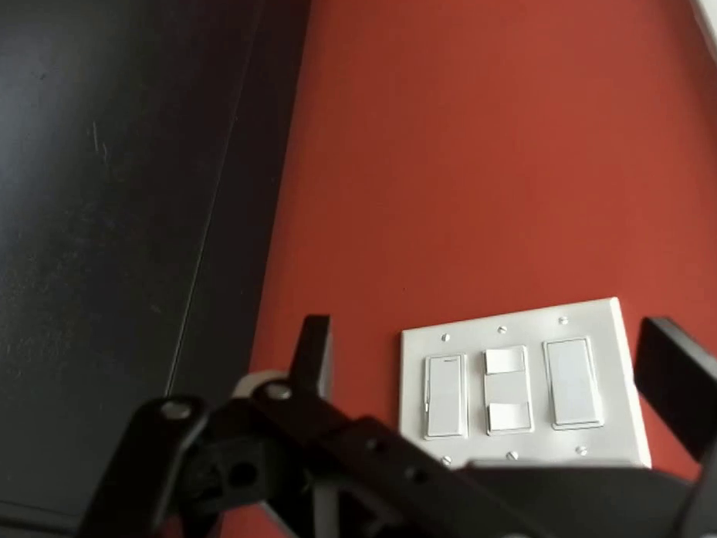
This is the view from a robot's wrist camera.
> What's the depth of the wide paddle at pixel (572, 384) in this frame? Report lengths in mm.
Its depth is about 381 mm.
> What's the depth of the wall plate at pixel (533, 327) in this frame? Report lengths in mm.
Its depth is about 416 mm.
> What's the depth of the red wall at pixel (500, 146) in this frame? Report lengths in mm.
Its depth is about 515 mm.
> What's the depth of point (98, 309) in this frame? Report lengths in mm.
Its depth is about 359 mm.
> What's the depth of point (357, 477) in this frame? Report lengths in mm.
Its depth is about 85 mm.
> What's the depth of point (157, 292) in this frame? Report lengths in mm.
Its depth is about 405 mm.
